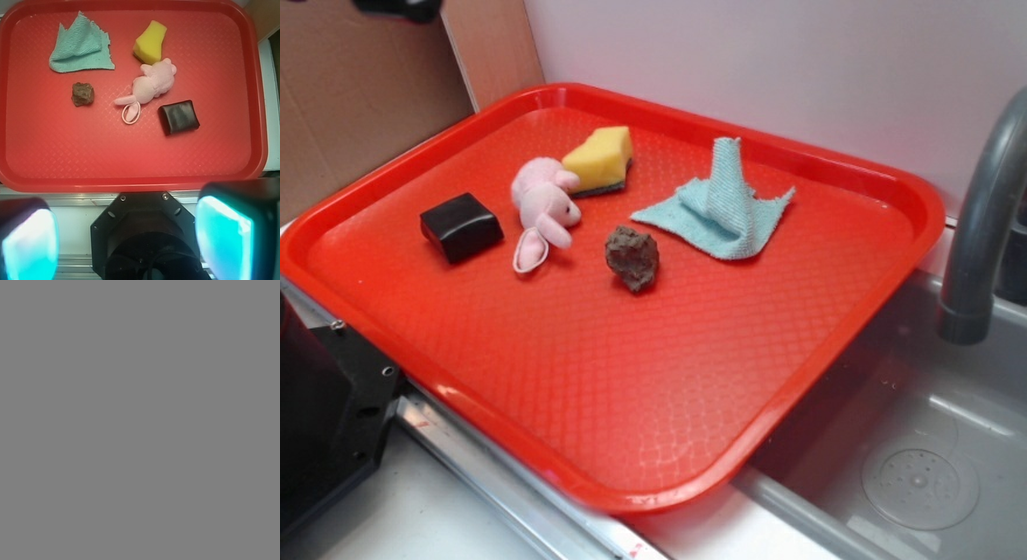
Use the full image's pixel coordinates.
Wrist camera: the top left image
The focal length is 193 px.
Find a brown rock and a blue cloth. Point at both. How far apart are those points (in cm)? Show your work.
Brown rock: at (83, 94), depth: about 26.7 cm
Blue cloth: at (81, 48), depth: about 27.7 cm
Difference in the image plane: about 7.1 cm
Depth difference = 27.7 - 26.7 = 1.0 cm
Total distance = sqrt(difference in the image plane^2 + depth difference^2) = sqrt(7.1^2 + 1.0^2) = 7.2 cm
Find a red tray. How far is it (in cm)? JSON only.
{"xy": [126, 170], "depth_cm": 28.3}
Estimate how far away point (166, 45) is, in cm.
29.3
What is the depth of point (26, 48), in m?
0.291
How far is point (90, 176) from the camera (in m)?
0.282
